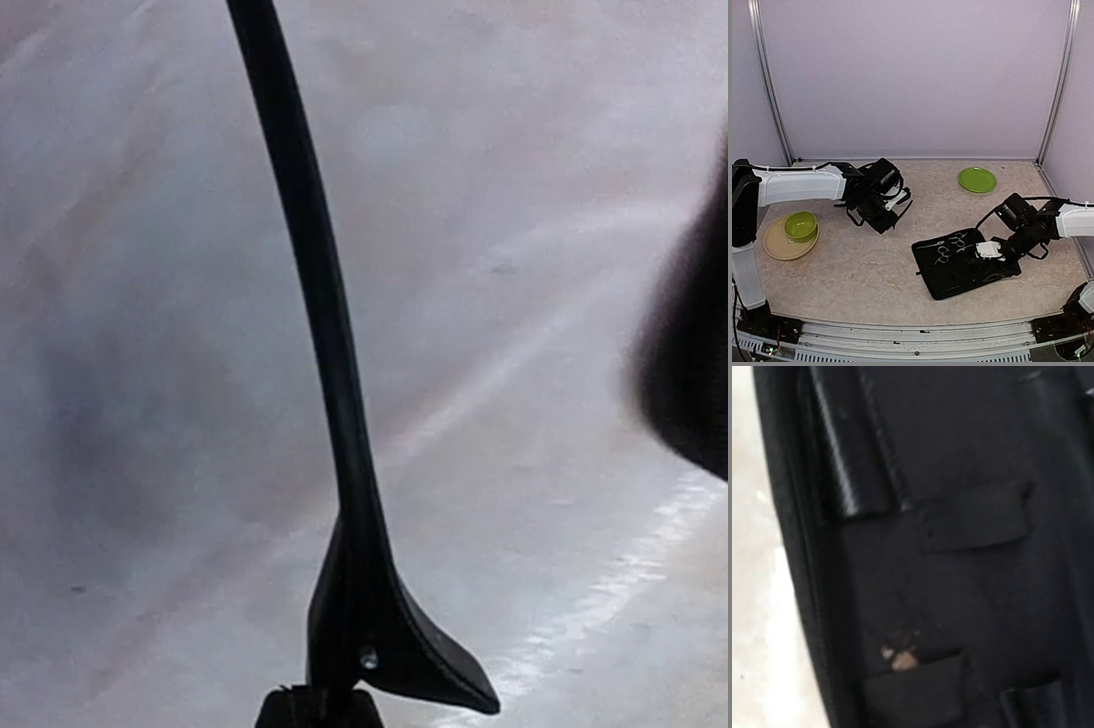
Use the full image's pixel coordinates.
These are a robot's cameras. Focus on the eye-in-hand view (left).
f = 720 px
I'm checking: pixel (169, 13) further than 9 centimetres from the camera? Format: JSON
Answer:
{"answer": true}
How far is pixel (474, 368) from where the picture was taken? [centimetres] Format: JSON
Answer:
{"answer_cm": 15.4}
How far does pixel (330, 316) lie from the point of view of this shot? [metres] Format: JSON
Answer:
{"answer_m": 0.082}
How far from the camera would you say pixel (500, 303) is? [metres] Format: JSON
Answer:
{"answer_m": 0.153}
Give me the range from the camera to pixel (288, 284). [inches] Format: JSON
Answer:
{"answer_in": 6.0}
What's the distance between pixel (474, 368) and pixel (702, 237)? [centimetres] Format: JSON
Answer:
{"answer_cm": 6.2}
